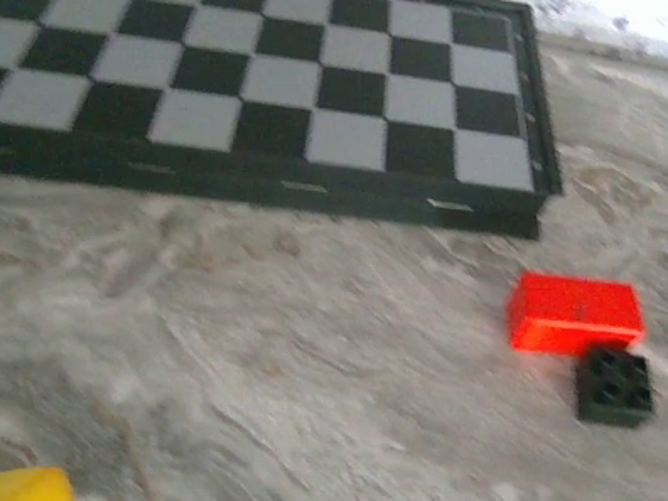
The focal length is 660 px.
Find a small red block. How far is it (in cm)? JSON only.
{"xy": [572, 312], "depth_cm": 32.0}
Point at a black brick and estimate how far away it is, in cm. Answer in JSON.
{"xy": [614, 385], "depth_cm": 31.3}
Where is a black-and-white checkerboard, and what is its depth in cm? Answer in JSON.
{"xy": [243, 73], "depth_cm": 37.2}
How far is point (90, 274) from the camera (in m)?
0.326
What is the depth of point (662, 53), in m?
0.532
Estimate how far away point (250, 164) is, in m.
0.339
